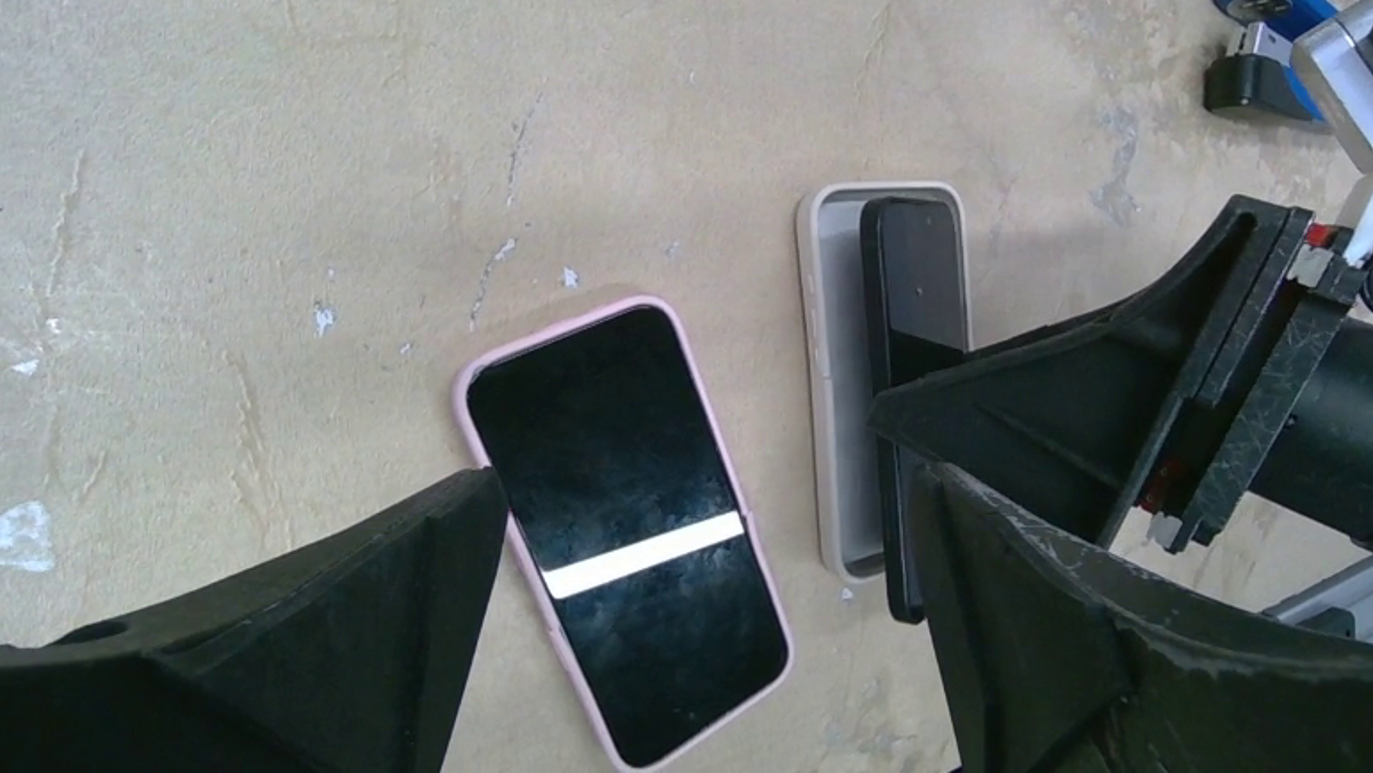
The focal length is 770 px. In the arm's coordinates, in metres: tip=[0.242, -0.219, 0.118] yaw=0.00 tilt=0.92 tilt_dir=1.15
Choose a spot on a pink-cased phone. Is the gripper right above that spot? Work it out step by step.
Pink-cased phone: at (561, 328)
Going straight down, the gripper lands at: (570, 428)
Error right in the picture ~ -0.003 m
Error up in the picture ~ 0.031 m
Picture right, in the arm's axes = (cos(yaw), sin(yaw)) = (cos(0.00), sin(0.00)) = (1.000, 0.000)
Picture up, in the arm's axes = (-sin(yaw), cos(yaw)) = (0.000, 1.000)
Move = error right * picture right + error up * picture up = -0.003 * (1.000, 0.000) + 0.031 * (0.000, 1.000) = (-0.003, 0.031) m
New position = tip + move = (0.242, -0.219) + (-0.003, 0.031) = (0.239, -0.188) m
Distance to move = sqrt((-0.003)**2 + 0.031**2) = 0.031 m
Lined up (within 0.02 m)? 0.031 >= 0.02, so no
